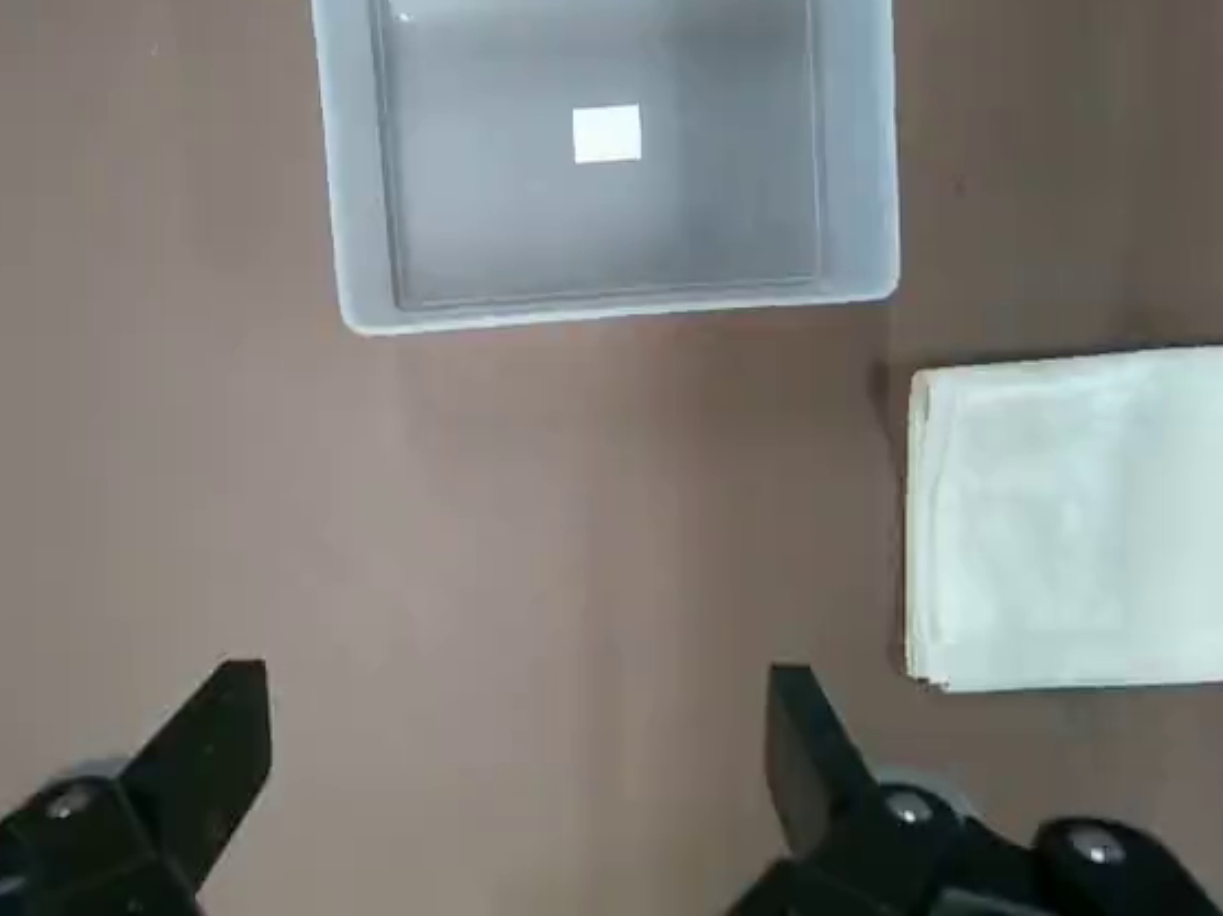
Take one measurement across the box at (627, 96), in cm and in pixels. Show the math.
Physical size ≈ 32.6 cm
Opposite edges: (322, 118), (894, 78)
Size in pixels = √((894 − 322)² + (118 − 78)²) = 573 px
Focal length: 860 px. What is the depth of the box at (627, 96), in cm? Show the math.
Distance from the camera = focal length × physical size / size in pixels = 860 × 32.6 / 573 = 48.9 cm
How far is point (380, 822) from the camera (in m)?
0.627
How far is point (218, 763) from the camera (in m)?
0.122
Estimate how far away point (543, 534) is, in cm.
60.4
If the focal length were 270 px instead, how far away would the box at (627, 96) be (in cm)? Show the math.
Distance from the camera = focal length × physical size / size in pixels = 270 × 32.6 / 573 = 15.4 cm
